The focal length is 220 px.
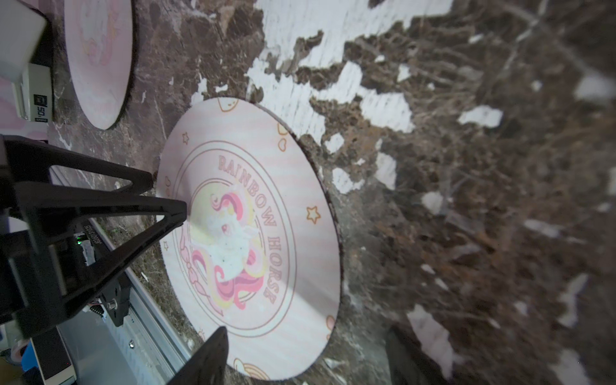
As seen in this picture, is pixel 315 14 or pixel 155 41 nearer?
pixel 315 14

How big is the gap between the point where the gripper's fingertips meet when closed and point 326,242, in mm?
32

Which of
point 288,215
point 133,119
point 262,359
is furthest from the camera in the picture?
point 133,119

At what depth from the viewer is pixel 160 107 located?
0.177 meters

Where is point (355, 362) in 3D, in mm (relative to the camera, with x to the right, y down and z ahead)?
(26, 80, 110)

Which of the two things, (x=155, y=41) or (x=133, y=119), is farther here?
(x=133, y=119)

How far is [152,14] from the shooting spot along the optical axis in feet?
0.548

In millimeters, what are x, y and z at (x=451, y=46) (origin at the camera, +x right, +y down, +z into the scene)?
(51, -47, 75)

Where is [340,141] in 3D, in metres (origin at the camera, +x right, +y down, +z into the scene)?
(0.016, -0.022, 0.100)

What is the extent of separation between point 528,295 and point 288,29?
14.1 centimetres

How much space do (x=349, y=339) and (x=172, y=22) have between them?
0.732 feet

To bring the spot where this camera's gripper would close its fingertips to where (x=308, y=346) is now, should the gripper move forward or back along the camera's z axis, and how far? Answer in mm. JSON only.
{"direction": "forward", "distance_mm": 28}

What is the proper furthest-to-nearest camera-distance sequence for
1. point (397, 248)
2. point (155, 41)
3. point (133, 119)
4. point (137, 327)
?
point (137, 327), point (133, 119), point (155, 41), point (397, 248)

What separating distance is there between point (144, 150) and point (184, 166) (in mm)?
65

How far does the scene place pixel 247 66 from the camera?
0.406 feet

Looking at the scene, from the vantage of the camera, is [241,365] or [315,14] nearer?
[315,14]

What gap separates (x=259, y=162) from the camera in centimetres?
12.7

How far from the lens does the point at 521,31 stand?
6.6 cm

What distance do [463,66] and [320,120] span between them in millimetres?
56

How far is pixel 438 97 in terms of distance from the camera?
0.079 m

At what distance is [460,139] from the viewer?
7.7cm

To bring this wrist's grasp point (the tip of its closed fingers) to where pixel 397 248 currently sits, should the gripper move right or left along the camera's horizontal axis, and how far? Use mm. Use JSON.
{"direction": "right", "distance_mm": 35}

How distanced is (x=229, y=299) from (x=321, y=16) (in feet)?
0.558

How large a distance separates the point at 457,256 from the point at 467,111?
4.9 cm

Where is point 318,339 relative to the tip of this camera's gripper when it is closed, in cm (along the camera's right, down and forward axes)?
(0.2, 2.4, 2.4)

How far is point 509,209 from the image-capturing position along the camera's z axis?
72 mm

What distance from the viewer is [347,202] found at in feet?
0.333
